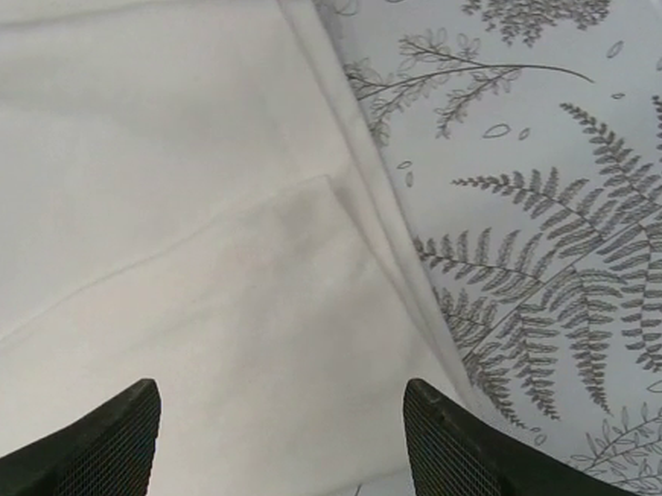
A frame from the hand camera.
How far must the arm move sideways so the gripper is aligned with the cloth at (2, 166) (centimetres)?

left by 12.5 cm

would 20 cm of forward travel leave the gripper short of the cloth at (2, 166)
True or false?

false

